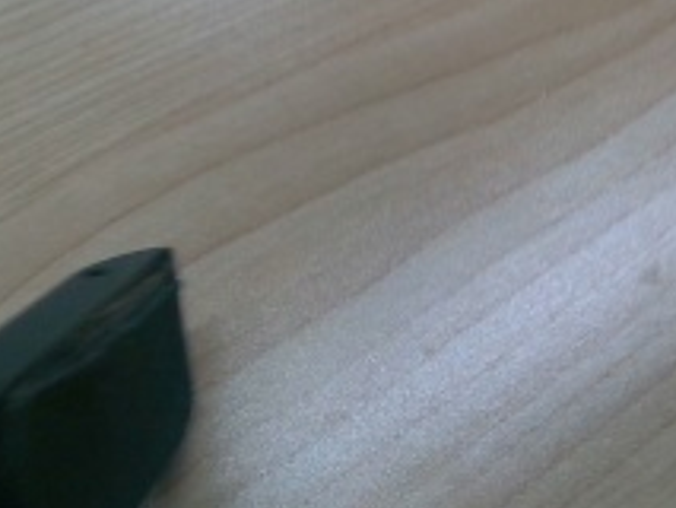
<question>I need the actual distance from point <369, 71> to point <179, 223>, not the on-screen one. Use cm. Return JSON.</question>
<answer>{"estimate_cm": 4.4}</answer>
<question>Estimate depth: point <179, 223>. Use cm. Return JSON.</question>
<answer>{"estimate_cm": 11.6}</answer>
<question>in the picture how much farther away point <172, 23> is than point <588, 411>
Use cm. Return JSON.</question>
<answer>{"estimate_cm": 4.0}</answer>
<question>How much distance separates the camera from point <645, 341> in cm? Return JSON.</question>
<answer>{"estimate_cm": 10.1}</answer>
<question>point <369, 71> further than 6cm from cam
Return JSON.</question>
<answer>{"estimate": true}</answer>
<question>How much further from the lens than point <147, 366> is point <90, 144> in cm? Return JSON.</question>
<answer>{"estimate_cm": 4.3}</answer>
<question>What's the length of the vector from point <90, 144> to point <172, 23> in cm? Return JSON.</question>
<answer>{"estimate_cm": 2.9}</answer>
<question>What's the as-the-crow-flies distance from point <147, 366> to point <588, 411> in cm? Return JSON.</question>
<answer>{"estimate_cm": 6.1}</answer>
